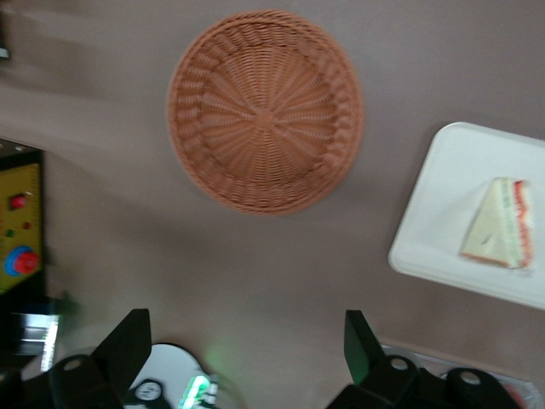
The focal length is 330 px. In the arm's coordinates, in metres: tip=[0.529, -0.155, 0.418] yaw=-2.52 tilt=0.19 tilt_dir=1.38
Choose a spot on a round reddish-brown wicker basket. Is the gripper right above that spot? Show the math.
Round reddish-brown wicker basket: pixel (266, 106)
Going straight down, the gripper lands at: (300, 169)
Error right in the picture ≈ -0.054 m
Error up in the picture ≈ 0.100 m
Picture right, in the arm's axes = (cos(yaw), sin(yaw)) = (cos(-2.52), sin(-2.52)) = (-0.813, -0.582)
Picture up, in the arm's axes = (-sin(yaw), cos(yaw)) = (0.582, -0.813)
Move = error right · picture right + error up · picture up = -0.054 · (-0.813, -0.582) + 0.100 · (0.582, -0.813) = (0.102, -0.050) m
New position = tip + move = (0.529, -0.155) + (0.102, -0.050) = (0.631, -0.205) m
Distance to move = √(0.102² + (-0.050)²) = 0.114 m
Lined up (within 0.02 m)? 0.114 ≥ 0.02, so no
